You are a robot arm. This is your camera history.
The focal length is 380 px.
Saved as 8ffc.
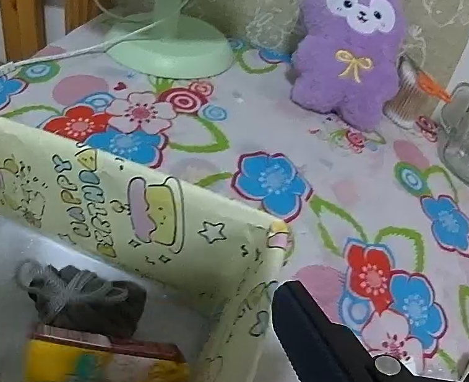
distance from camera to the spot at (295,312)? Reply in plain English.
As far as I can tell, the spot at (295,312) is 10.5 centimeters from the camera.
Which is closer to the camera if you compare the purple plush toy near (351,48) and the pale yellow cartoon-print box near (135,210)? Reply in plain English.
Of the pale yellow cartoon-print box near (135,210) and the purple plush toy near (351,48), the one nearer the lens is the pale yellow cartoon-print box.
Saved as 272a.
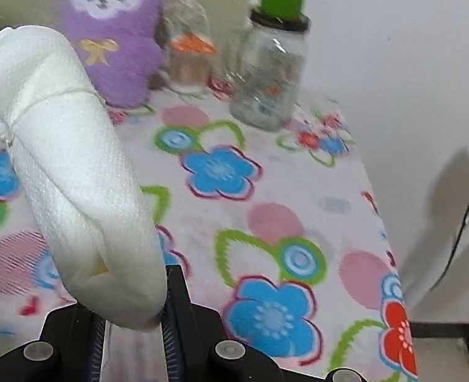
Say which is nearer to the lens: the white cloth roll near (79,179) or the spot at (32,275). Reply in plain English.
Between the spot at (32,275) and the white cloth roll near (79,179), the nearer to the camera turns out to be the white cloth roll near (79,179).
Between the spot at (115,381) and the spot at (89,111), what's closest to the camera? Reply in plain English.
When the spot at (115,381) and the spot at (89,111) are compared by distance to the camera, the closer is the spot at (89,111).
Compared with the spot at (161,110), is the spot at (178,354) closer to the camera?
Yes
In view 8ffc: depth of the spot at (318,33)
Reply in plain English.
The picture puts the spot at (318,33) at a depth of 42.8 centimeters.
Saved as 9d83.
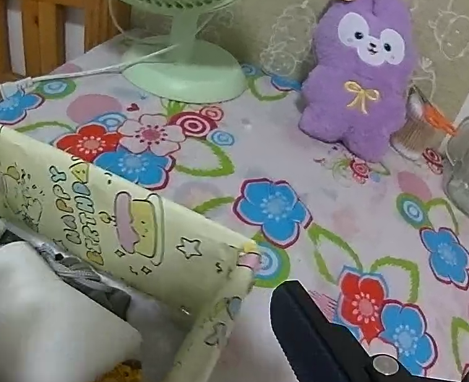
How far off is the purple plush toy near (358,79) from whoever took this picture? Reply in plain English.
From where the picture was taken, the purple plush toy near (358,79) is about 42.6 centimeters away.
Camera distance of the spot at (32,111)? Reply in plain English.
The distance between the lens and the spot at (32,111) is 37.0 centimeters.
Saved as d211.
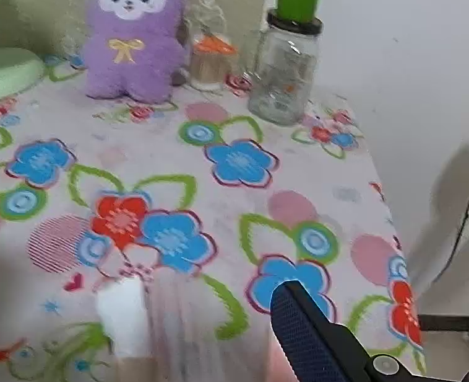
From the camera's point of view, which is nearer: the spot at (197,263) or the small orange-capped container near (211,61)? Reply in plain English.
In the comparison between the spot at (197,263) and the small orange-capped container near (211,61), the closer to the camera is the spot at (197,263).
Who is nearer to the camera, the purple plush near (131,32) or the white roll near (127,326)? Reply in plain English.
Weighing the purple plush near (131,32) against the white roll near (127,326) for camera distance, the nearer is the white roll.
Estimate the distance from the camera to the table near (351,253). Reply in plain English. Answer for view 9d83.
As far as I can tell, the table near (351,253) is 34.4 centimeters from the camera.
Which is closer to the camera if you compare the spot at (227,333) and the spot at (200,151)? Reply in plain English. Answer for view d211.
Of the spot at (227,333) and the spot at (200,151), nearest the camera position is the spot at (227,333).
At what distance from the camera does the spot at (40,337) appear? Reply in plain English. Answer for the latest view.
Along the camera's viewing axis, the spot at (40,337) is 23.1 centimeters out.
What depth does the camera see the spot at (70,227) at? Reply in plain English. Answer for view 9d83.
Along the camera's viewing axis, the spot at (70,227) is 21.9 centimeters out.
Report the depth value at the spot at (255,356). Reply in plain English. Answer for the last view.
The camera sees the spot at (255,356) at a depth of 25.8 centimeters.
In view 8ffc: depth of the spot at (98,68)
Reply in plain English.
From where the picture was taken, the spot at (98,68) is about 41.2 centimeters away.
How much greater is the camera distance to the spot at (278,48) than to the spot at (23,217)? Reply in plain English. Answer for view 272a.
The extra depth of the spot at (278,48) over the spot at (23,217) is 11.8 centimeters.
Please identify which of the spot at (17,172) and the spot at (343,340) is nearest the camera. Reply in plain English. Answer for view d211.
When the spot at (17,172) and the spot at (343,340) are compared by distance to the camera, the closer is the spot at (343,340).
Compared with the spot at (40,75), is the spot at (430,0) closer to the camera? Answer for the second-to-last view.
Yes
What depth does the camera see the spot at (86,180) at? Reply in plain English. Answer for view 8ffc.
The camera is separated from the spot at (86,180) by 18.7 centimeters.
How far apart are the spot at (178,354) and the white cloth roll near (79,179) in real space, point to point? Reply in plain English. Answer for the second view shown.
The estimated distance from the white cloth roll near (79,179) to the spot at (178,354) is 4.5 centimeters.
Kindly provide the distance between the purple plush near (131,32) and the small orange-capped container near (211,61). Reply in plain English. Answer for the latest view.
distance from the purple plush near (131,32) to the small orange-capped container near (211,61) is roughly 12.1 centimeters
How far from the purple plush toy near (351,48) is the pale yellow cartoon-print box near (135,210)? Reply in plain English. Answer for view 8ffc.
The distance from the pale yellow cartoon-print box near (135,210) to the purple plush toy near (351,48) is 34.0 centimeters.
